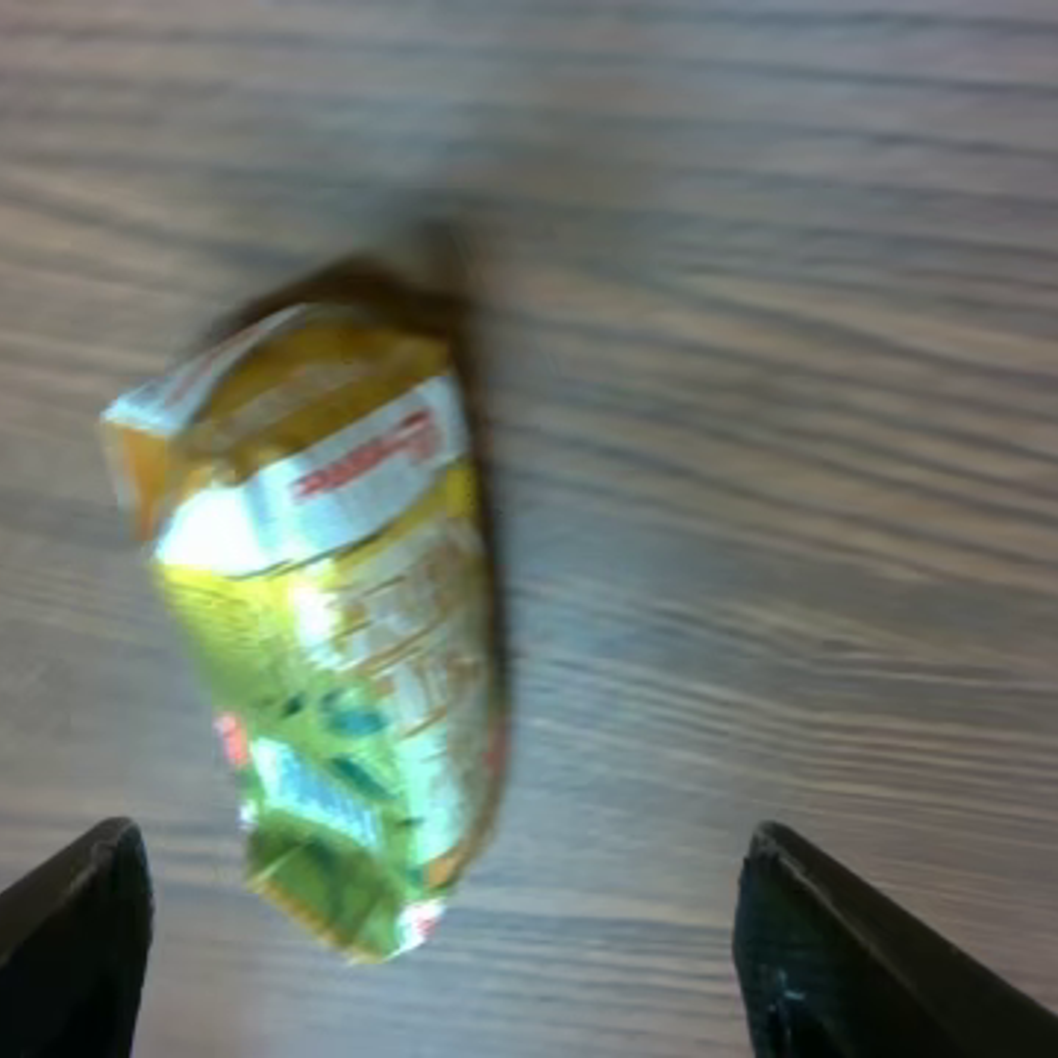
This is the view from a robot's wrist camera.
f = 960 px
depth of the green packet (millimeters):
151
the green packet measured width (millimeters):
58
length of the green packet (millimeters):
121
